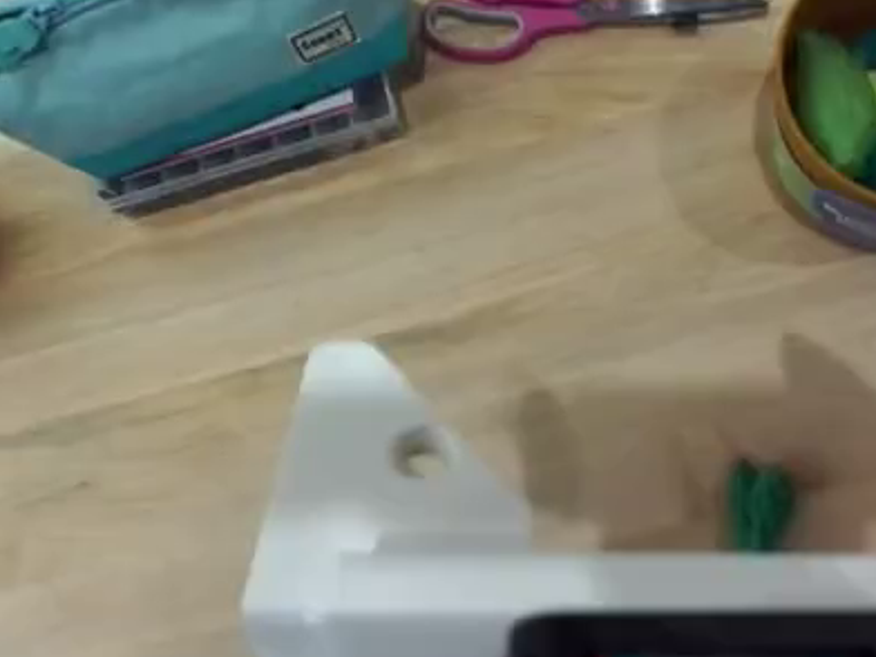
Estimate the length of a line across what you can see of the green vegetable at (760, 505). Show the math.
Physical size: about 3.4 cm
Opposite edges: (727, 505), (794, 505)
Apparent size = 794 - 727 = 67 px
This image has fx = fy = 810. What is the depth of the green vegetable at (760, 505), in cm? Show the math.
Depth = focal length * physical size / apparent size = 810 * 3.4 / 67 = 41.1 cm
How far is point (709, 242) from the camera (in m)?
0.48
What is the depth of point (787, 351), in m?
0.45
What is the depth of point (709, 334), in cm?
46.4
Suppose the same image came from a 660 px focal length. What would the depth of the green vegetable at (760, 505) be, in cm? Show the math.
Depth = focal length * physical size / apparent size = 660 * 3.4 / 67 = 33.5 cm
